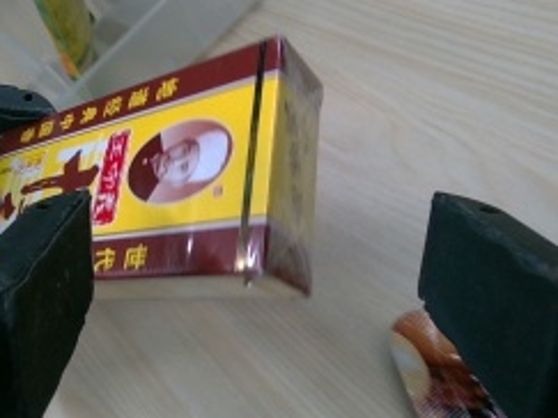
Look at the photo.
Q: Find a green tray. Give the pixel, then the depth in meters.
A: green tray not visible
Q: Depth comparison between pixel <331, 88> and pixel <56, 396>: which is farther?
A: pixel <331, 88>
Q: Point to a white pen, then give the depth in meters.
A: not in the image
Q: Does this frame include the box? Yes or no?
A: yes
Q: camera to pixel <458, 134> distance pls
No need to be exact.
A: 0.22 metres
